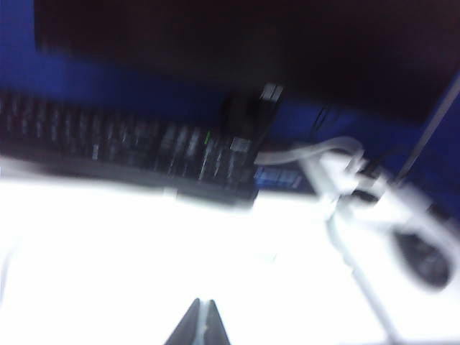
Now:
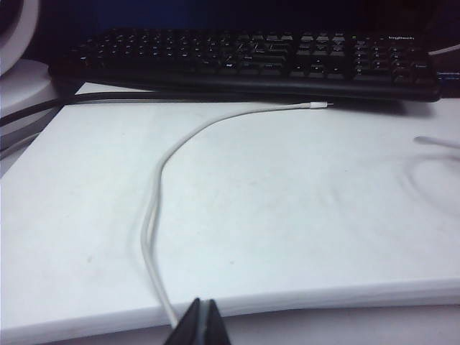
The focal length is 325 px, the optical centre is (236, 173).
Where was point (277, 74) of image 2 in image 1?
[137, 170]
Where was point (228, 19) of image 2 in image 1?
[105, 97]
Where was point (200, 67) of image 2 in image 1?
[68, 152]
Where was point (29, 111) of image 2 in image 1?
out of view
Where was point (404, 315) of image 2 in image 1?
out of view
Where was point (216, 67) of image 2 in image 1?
[83, 155]
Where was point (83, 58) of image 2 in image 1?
out of view
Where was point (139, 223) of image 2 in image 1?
out of view
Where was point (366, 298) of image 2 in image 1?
out of view
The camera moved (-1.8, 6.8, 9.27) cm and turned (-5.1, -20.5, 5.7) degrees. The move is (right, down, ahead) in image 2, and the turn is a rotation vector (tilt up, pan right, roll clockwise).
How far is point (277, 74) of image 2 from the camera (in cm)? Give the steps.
Match in image 1: (137, 170)
Lens distortion: small
Without the rotation = (137, 170) rotated by (5.1, 20.5, -5.7) degrees = (255, 145)
Disparity in y = 145 - 74 = 71 px
Pixels from centre = 145 - 173 = -28 px
Depth = (focal length * move down - pixels from centre * move ahead) / disparity = (325 * 6.8 - (-28) * 9.27) / 71 = (2210 - (-259.56)) / 71 = 2469.56 / 71 = 34.8 cm
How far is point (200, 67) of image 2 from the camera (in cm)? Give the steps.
Match in image 1: (68, 152)
Lens distortion: small
Without the rotation = (68, 152) rotated by (5.1, 20.5, -5.7) degrees = (194, 136)
Disparity in y = 136 - 67 = 69 px
Pixels from centre = 136 - 173 = -37 px
Depth = (focal length * move down - pixels from centre * move ahead) / disparity = (325 * 6.8 - (-37) * 9.27) / 69 = (2210 - (-342.99)) / 69 = 2552.99 / 69 = 37.0 cm
